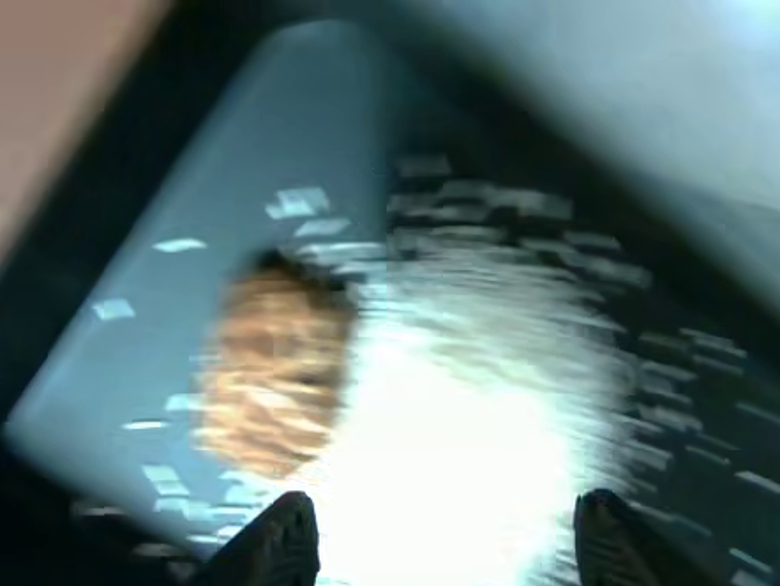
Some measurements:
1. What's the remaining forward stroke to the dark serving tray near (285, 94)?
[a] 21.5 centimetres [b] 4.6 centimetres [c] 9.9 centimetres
[c]
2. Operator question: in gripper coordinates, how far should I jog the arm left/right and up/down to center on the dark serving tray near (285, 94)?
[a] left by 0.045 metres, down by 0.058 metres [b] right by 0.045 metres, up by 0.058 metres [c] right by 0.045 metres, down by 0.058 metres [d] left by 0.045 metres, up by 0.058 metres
[d]
